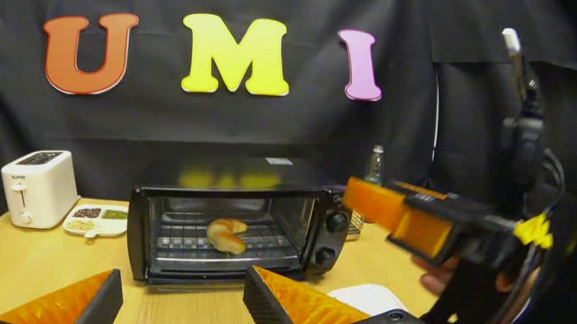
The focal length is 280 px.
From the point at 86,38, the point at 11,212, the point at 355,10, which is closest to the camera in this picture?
the point at 11,212

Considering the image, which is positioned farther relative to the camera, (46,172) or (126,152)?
(126,152)

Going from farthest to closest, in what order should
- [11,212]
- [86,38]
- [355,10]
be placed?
[355,10] → [86,38] → [11,212]

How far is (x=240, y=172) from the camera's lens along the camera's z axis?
0.435m

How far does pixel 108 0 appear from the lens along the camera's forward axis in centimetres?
58.4

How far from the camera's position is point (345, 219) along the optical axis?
39.8 cm

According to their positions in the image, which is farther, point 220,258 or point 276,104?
point 276,104

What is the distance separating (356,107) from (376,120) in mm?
97

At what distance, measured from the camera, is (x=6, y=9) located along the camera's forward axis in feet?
1.252

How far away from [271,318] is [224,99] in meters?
0.737

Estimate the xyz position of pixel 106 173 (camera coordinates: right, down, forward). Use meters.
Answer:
(-0.514, 0.043, 0.672)

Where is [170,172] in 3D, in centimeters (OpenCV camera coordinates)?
(-17.7, 2.0, 39.3)

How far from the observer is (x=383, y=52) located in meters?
0.905

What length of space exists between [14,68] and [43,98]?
0.514 ft

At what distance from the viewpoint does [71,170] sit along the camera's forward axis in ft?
1.711

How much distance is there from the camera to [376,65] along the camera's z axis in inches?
35.68

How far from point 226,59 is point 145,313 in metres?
0.743

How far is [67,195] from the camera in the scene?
482 millimetres

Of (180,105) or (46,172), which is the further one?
(180,105)

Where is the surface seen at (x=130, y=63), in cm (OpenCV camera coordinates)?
(-43.0, -32.9, 65.1)

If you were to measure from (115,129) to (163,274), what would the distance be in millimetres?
531

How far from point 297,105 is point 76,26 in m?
0.739

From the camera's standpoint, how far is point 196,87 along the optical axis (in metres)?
0.733
